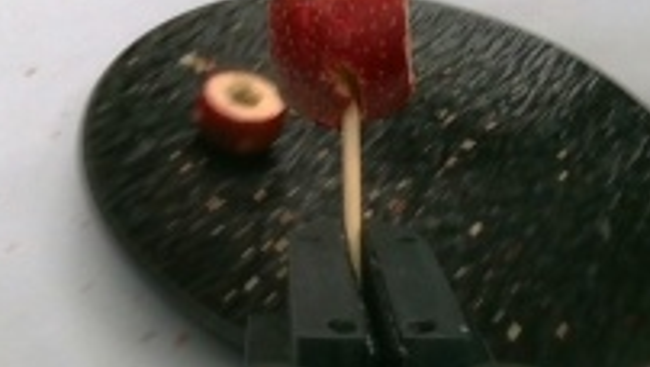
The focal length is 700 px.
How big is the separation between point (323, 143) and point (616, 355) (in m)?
0.12

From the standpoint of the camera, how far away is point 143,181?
20.8 centimetres

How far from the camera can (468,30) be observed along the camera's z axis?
31.2 cm

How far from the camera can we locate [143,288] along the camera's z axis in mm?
200

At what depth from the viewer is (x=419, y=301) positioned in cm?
8.4

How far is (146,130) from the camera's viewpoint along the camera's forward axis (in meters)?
0.23

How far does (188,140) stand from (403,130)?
8.2cm

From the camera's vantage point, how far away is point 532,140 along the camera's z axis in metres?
0.27

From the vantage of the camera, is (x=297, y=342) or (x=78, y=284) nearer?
(x=297, y=342)

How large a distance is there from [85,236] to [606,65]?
0.26 m

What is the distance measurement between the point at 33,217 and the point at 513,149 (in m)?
0.17

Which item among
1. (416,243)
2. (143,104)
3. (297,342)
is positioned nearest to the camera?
(297,342)

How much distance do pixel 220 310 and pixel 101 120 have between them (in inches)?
3.37

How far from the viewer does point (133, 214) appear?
19.3 cm

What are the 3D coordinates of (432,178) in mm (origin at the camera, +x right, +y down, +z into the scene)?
(37, -1, 247)

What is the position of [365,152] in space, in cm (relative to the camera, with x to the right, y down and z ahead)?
(1.4, -1.0, 25.3)

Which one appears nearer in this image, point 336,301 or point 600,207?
point 336,301

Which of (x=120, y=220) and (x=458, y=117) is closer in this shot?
(x=120, y=220)

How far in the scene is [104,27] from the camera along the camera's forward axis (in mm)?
307

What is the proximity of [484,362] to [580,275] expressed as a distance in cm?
14.9

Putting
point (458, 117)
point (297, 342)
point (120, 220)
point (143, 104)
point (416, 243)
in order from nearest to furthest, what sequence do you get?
1. point (297, 342)
2. point (416, 243)
3. point (120, 220)
4. point (143, 104)
5. point (458, 117)

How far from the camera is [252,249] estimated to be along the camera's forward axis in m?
0.20

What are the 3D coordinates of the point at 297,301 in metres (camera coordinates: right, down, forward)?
(-0.003, 0.014, 0.085)
